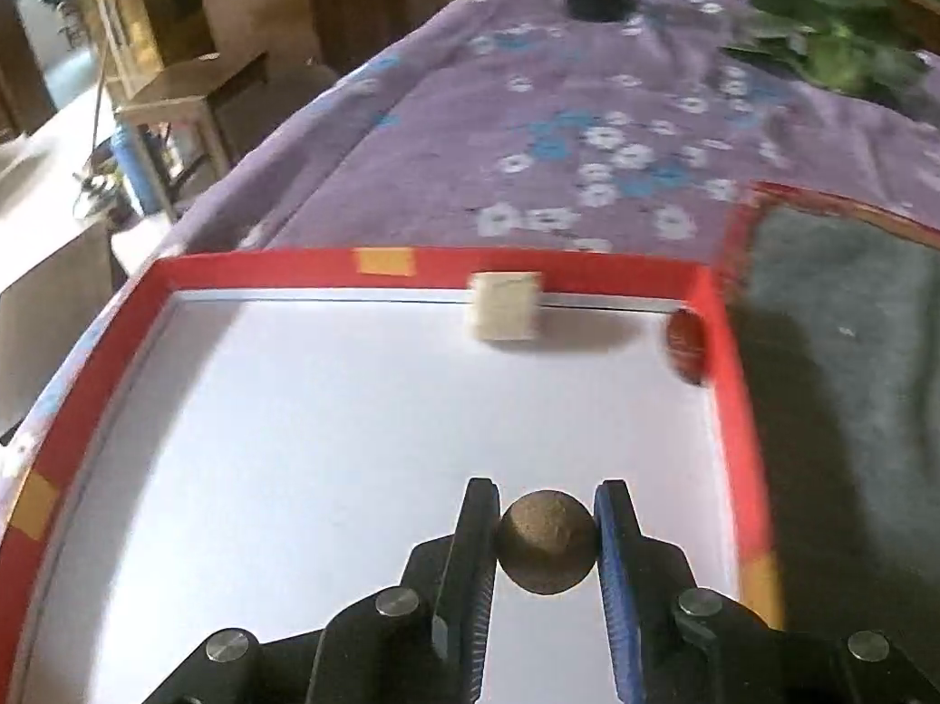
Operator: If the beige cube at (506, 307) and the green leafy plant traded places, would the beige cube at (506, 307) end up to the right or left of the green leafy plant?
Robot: right
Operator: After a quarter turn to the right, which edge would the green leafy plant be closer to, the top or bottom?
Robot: bottom
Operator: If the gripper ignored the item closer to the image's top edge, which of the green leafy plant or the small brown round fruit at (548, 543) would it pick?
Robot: the small brown round fruit
